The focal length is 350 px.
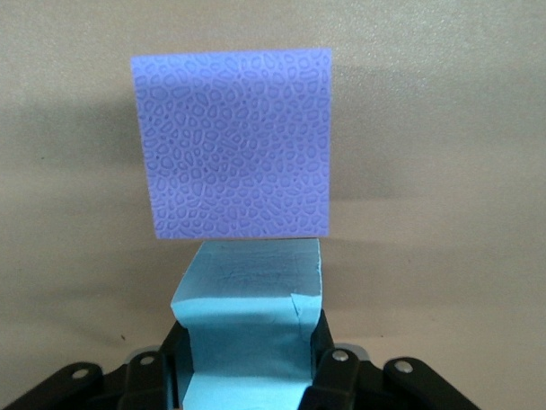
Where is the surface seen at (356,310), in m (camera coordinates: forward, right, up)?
(0.199, 0.048, -0.061)

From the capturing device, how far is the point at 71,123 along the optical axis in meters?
0.171

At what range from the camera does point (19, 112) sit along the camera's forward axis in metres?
0.171

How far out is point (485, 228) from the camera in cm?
18.0

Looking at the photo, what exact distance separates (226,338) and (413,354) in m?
0.130

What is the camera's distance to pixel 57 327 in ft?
0.692

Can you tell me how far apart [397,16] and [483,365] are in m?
0.203

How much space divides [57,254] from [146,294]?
0.054 m

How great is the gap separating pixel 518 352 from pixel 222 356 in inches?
7.10

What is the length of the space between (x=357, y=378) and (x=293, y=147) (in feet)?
0.243

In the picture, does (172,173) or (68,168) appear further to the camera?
(68,168)

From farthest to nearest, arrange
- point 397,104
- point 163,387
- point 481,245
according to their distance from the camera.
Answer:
point 481,245 → point 397,104 → point 163,387

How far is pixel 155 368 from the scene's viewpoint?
112 millimetres

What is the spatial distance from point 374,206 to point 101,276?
6.19 inches

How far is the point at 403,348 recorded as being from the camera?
206 millimetres

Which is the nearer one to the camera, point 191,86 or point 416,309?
point 191,86

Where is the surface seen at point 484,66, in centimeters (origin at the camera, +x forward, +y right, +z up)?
(15.5, 9.6, 6.3)

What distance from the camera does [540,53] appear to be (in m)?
0.153

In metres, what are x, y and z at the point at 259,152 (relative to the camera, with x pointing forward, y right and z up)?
(0.108, -0.004, 0.016)

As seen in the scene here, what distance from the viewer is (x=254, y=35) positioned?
0.155m

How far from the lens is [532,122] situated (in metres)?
0.162

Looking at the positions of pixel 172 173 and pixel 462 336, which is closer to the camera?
pixel 172 173

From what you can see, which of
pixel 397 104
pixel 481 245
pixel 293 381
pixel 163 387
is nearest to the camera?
pixel 163 387
